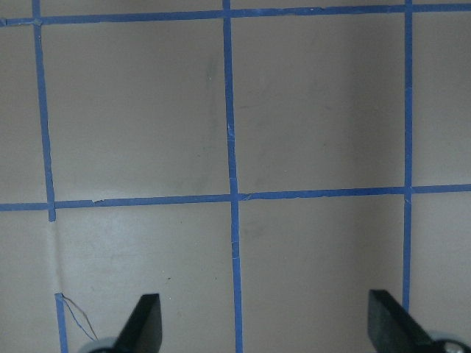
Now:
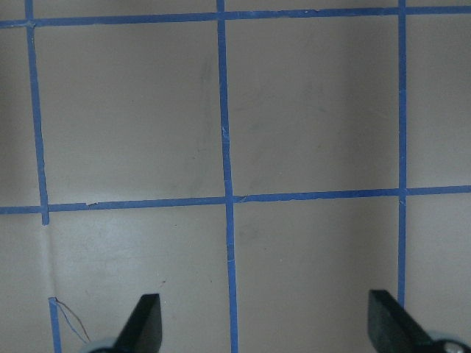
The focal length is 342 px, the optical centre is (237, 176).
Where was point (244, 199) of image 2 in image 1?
[249, 197]
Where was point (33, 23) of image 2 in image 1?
[40, 21]
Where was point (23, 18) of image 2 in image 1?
[30, 16]
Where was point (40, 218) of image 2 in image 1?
[46, 215]
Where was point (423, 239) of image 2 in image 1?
[428, 237]
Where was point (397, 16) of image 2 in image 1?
[403, 14]
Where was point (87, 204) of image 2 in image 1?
[93, 201]
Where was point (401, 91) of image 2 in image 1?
[407, 89]
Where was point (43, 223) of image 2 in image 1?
[50, 219]
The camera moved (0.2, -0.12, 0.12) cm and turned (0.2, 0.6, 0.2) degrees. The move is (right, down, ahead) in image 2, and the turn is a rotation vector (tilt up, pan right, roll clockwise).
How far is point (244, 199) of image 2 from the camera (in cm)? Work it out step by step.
Same point in image 1: (249, 197)
Lens distortion: small
With the camera's turn undone = (249, 197) rotated by (-0.2, -0.6, -0.2) degrees = (245, 198)
Disparity in x = 245 - 244 = 1 px, too small to triangulate
Depth ≈ 46.2 cm
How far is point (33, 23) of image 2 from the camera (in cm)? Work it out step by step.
Same point in image 1: (40, 21)
Lens distortion: small
With the camera's turn undone = (40, 21) rotated by (-0.2, -0.6, -0.2) degrees = (35, 22)
Disparity in x = 35 - 33 = 2 px, too small to triangulate
Depth ≈ 43.0 cm
